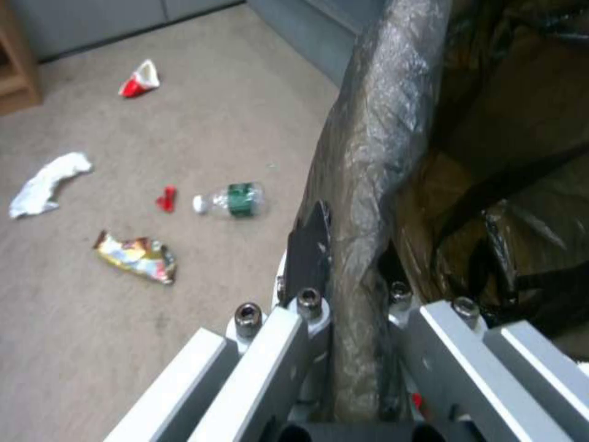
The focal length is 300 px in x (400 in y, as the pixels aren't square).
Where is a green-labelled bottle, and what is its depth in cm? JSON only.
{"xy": [235, 200], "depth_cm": 68.3}
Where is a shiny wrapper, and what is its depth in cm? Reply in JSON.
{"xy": [136, 255], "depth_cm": 65.4}
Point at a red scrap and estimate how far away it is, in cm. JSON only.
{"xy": [166, 198], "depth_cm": 76.0}
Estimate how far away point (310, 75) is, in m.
1.081
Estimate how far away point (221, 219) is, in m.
0.724
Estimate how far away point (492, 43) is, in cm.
18.8
